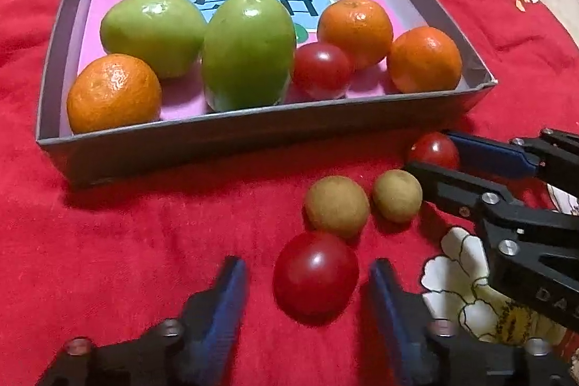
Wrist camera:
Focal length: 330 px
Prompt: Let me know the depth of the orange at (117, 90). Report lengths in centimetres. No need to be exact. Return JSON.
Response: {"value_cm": 9}

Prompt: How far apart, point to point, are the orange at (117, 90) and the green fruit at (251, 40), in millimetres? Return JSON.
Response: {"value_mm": 50}

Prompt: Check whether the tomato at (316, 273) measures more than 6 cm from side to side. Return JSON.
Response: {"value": false}

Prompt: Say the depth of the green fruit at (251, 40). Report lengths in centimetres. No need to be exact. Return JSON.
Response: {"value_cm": 10}

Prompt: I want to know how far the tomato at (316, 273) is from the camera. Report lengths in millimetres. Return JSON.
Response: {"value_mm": 112}

